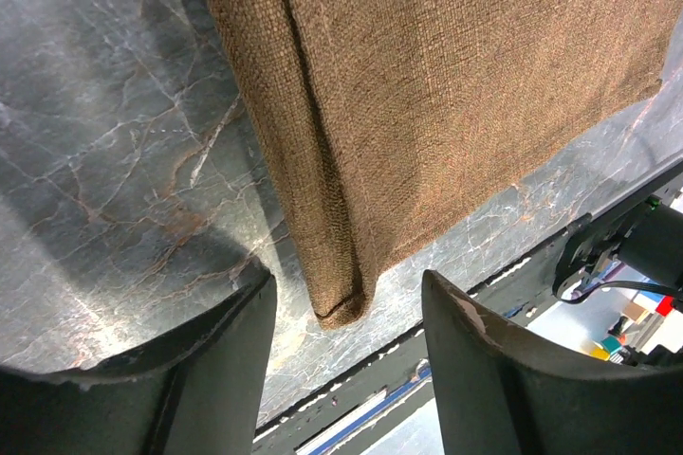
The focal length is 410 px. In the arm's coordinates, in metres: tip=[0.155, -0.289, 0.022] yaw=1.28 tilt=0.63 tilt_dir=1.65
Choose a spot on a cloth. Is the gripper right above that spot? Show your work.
Cloth: pixel (418, 97)
Going straight down, the gripper lands at: (339, 273)
Error right in the picture ≈ 0.035 m
Error up in the picture ≈ 0.057 m
Picture right, in the arm's axes = (cos(yaw), sin(yaw)) = (cos(1.28), sin(1.28)) = (0.287, 0.958)
Picture up, in the arm's axes = (-sin(yaw), cos(yaw)) = (-0.958, 0.287)
Move = error right * picture right + error up * picture up = 0.035 * (0.287, 0.958) + 0.057 * (-0.958, 0.287) = (-0.045, 0.050) m
Target = tip + move = (0.155, -0.289) + (-0.045, 0.050) = (0.110, -0.239) m
Distance to move = sqrt((-0.045)^2 + 0.050^2) = 0.067 m
Lined up (within 0.02 m)? 0.067 >= 0.02, so no
